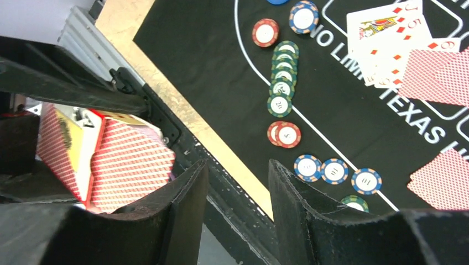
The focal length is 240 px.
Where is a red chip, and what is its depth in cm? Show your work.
Pixel: (266, 27)
Edge pixels: (265, 18), (265, 47)
Span in the image = 47 - 18 = 29 px
Real span ~ 4.3 cm
Depth = focal length * real span / span in the image = 240 * 4.3 / 29 = 35.6 cm
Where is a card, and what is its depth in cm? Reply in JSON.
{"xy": [368, 22], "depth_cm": 32.8}
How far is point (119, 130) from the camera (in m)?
0.141
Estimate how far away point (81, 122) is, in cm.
15.4
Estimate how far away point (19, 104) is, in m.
0.166
